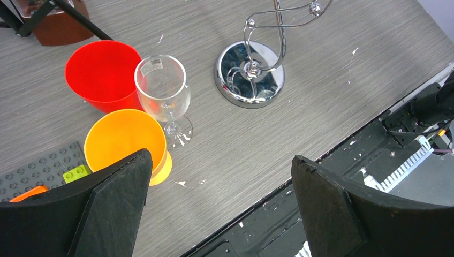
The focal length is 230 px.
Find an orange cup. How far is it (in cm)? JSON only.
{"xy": [127, 131], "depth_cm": 28.7}
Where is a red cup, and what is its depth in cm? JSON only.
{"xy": [101, 64], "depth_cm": 30.0}
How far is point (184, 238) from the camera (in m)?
0.38
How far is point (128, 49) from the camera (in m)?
0.28
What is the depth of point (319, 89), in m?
0.50
